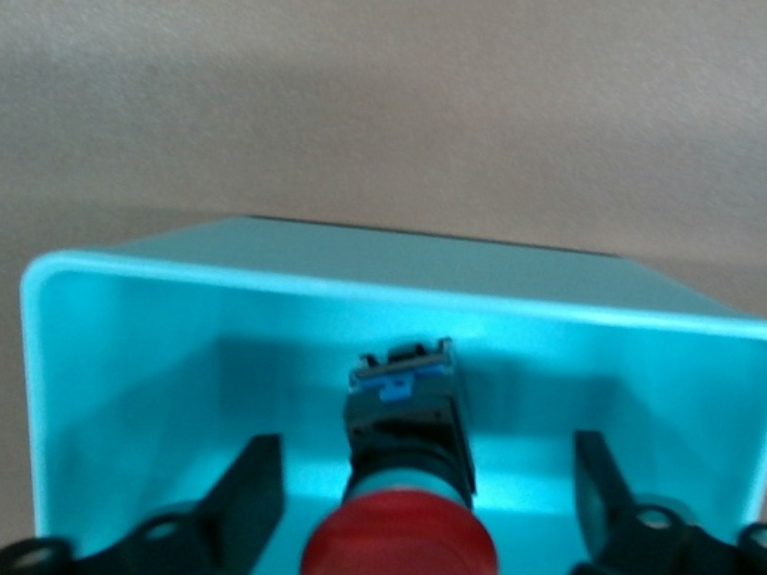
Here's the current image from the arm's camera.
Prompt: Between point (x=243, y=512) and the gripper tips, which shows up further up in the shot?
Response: The gripper tips are further up in the shot.

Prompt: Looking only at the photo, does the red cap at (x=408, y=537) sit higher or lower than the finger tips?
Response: The red cap at (x=408, y=537) is lower in the photo.

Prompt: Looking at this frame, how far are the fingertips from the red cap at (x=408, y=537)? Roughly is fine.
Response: That's about 0.06 meters.

